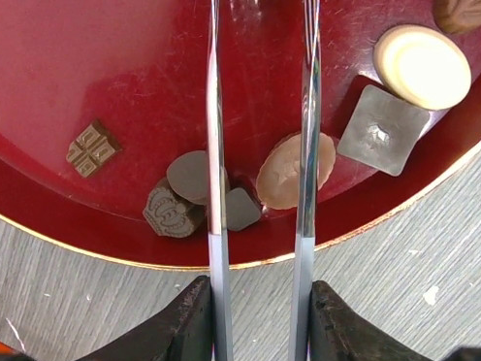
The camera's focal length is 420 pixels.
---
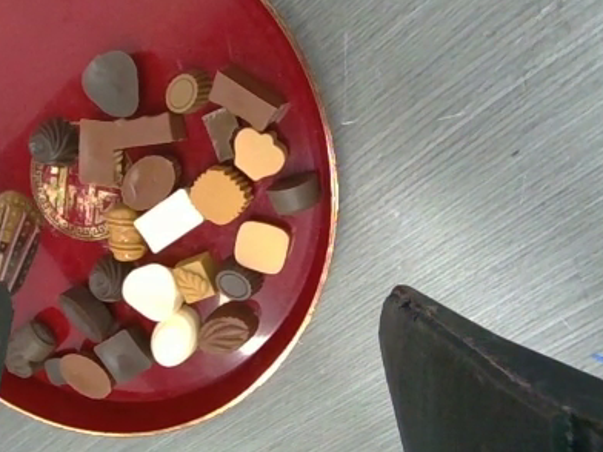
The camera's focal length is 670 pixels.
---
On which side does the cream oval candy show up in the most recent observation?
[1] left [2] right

[1] left

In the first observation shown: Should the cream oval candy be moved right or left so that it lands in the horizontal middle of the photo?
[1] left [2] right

[1] left

